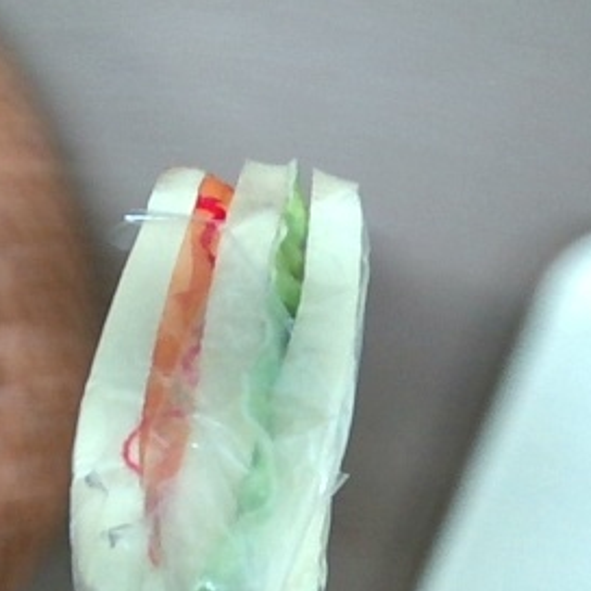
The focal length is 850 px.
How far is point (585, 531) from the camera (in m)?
0.306
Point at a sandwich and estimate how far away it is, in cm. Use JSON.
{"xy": [216, 494], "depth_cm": 13.1}
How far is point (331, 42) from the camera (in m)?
0.269
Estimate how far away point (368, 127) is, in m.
0.275
